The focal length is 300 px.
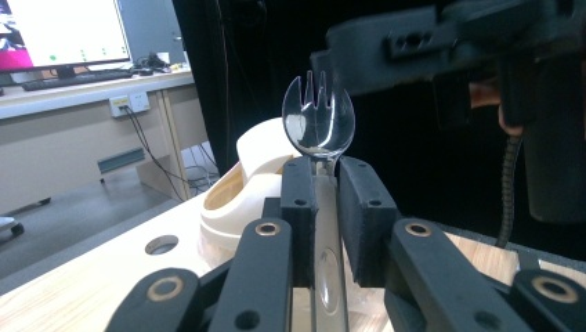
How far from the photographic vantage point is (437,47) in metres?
0.110

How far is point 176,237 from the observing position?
1.569 feet

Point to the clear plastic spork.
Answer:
[318, 122]

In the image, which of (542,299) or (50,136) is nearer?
(542,299)

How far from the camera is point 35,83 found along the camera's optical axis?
1311 millimetres

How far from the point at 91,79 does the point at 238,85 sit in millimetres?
722

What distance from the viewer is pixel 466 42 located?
0.354 ft

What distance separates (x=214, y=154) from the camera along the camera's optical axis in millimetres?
1532

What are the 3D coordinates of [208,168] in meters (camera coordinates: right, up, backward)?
(-0.585, -0.012, -2.060)

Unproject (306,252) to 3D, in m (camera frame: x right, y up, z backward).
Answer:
(0.003, -0.023, -0.080)

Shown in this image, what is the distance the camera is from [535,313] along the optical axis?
0.052 metres

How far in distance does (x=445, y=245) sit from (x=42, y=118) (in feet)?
4.928

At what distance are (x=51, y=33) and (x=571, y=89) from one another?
6.110 ft

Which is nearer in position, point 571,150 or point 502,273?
point 571,150

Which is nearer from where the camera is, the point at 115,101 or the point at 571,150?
the point at 571,150

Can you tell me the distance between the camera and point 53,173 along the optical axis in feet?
4.015

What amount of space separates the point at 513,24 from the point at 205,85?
1412 mm

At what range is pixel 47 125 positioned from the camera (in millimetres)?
1175
